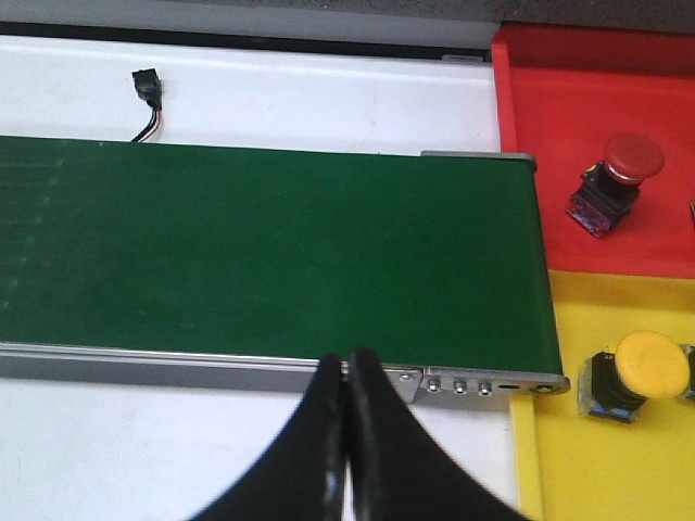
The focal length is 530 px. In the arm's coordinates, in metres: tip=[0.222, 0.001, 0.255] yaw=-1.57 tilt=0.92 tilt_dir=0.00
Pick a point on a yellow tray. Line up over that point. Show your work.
Yellow tray: pixel (597, 469)
Spot straight below the gripper: (363, 518)
Gap right in the image ≈ 0.144 m
Gap up in the image ≈ 0.025 m
Image right, in the arm's axes = (cos(yaw), sin(yaw)) = (cos(-1.57), sin(-1.57)) = (0.001, -1.000)
Image up, in the arm's axes = (-sin(yaw), cos(yaw)) = (1.000, 0.001)
Move = gap right × image right + gap up × image up = 0.144 × (0.001, -1.000) + 0.025 × (1.000, 0.001) = (0.025, -0.144) m
Goal = tip + move = (0.222, 0.001) + (0.025, -0.144) = (0.247, -0.143) m
Length of the move = √(0.025² + (-0.144)²) = 0.146 m
Lined up to begin with (within 0.02 m)? 0.146 ≥ 0.02, so no
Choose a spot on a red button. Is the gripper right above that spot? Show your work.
Red button: pixel (633, 156)
Spot straight below the gripper: (363, 518)
Gap right in the image ≈ 0.184 m
Gap up in the image ≈ 0.203 m
Image right, in the arm's axes = (cos(yaw), sin(yaw)) = (cos(-1.57), sin(-1.57)) = (0.001, -1.000)
Image up, in the arm's axes = (-sin(yaw), cos(yaw)) = (1.000, 0.001)
Move = gap right × image right + gap up × image up = 0.184 × (0.001, -1.000) + 0.203 × (1.000, 0.001) = (0.203, -0.184) m
Goal = tip + move = (0.222, 0.001) + (0.203, -0.184) = (0.425, -0.183) m
Length of the move = √(0.203² + (-0.184)²) = 0.274 m
Lined up (within 0.02 m)? 0.274 ≥ 0.02, so no
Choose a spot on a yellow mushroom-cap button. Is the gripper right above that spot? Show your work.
Yellow mushroom-cap button: pixel (653, 368)
Spot straight below the gripper: (363, 518)
Gap right in the image ≈ 0.156 m
Gap up in the image ≈ 0.062 m
Image right, in the arm's axes = (cos(yaw), sin(yaw)) = (cos(-1.57), sin(-1.57)) = (0.001, -1.000)
Image up, in the arm's axes = (-sin(yaw), cos(yaw)) = (1.000, 0.001)
Move = gap right × image right + gap up × image up = 0.156 × (0.001, -1.000) + 0.062 × (1.000, 0.001) = (0.062, -0.156) m
Goal = tip + move = (0.222, 0.001) + (0.062, -0.156) = (0.284, -0.155) m
Length of the move = √(0.062² + (-0.156)²) = 0.168 m
Lined up (within 0.02 m)? 0.168 ≥ 0.02, so no
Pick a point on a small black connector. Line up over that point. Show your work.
Small black connector: pixel (148, 86)
Spot straight below the gripper: (363, 518)
Gap right in the image ≈ -0.178 m
Gap up in the image ≈ 0.342 m
Image right, in the arm's axes = (cos(yaw), sin(yaw)) = (cos(-1.57), sin(-1.57)) = (0.001, -1.000)
Image up, in the arm's axes = (-sin(yaw), cos(yaw)) = (1.000, 0.001)
Move = gap right × image right + gap up × image up = -0.178 × (0.001, -1.000) + 0.342 × (1.000, 0.001) = (0.342, 0.178) m
Goal = tip + move = (0.222, 0.001) + (0.342, 0.178) = (0.564, 0.179) m
Length of the move = √(0.342² + 0.178²) = 0.386 m
Lined up to begin with (within 0.02 m)? 0.386 ≥ 0.02, so no
